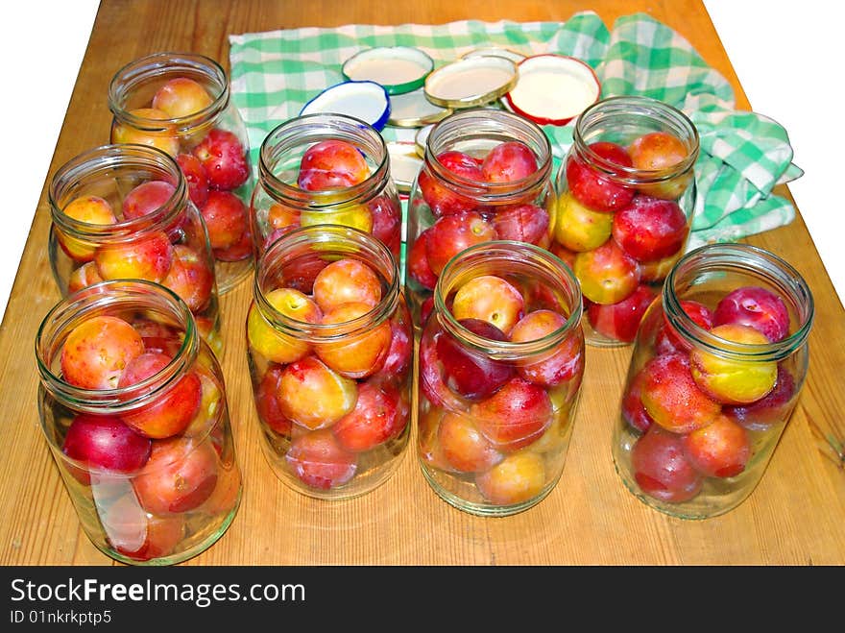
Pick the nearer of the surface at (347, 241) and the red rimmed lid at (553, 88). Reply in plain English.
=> The surface at (347, 241) sits closer.
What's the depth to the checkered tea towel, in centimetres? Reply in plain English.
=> 133.9 centimeters from the camera.
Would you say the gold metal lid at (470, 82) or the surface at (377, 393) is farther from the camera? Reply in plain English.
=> The gold metal lid at (470, 82) is the more distant one.
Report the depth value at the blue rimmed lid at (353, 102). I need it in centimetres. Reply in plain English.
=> Somewhere near 125.1 centimeters.
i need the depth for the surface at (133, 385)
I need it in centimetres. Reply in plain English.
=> Roughly 91.0 centimeters.
